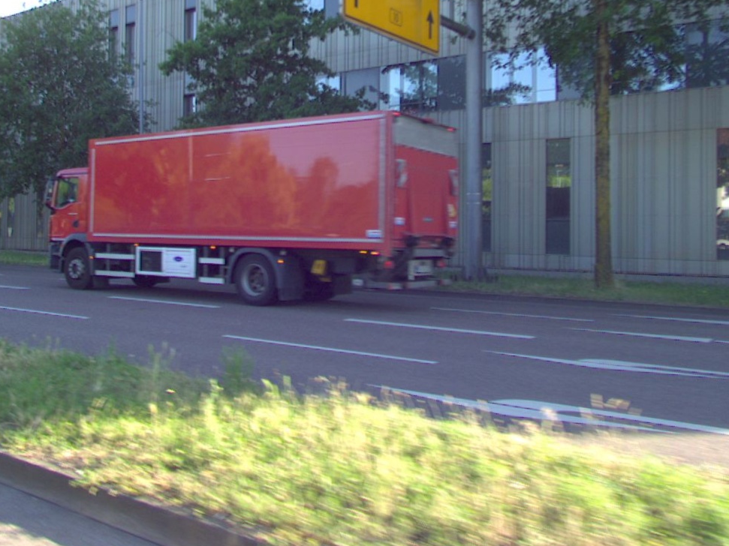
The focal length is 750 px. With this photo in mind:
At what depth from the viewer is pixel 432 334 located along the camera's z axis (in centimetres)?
1125

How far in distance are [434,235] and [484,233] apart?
5.08ft

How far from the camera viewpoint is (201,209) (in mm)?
14609

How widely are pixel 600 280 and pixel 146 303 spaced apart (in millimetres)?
11860

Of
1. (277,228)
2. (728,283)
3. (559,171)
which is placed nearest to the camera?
(277,228)

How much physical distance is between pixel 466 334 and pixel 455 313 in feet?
11.3

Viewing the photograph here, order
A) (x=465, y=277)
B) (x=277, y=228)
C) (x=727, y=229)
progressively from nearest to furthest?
(x=465, y=277) < (x=277, y=228) < (x=727, y=229)

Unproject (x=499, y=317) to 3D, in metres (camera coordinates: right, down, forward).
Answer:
(2.33, 0.74, 13.76)

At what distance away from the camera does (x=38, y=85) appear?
25.9 meters

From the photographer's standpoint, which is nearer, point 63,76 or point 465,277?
point 465,277

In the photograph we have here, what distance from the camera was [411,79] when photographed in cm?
2792

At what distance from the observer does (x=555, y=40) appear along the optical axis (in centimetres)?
2164

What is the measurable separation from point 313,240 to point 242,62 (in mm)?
9730

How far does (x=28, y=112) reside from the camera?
2544cm

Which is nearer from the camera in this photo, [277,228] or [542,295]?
[277,228]

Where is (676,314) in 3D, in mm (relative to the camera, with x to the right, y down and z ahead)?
(5822, 724, 15271)

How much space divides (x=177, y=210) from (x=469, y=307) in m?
6.26

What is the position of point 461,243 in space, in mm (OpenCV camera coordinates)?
(1491, -468, 12154)

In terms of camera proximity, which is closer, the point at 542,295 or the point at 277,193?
the point at 277,193

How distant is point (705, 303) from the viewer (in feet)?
51.6

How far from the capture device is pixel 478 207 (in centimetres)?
1290

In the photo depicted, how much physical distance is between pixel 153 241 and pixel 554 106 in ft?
48.9

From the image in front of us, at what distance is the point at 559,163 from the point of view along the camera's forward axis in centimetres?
2489
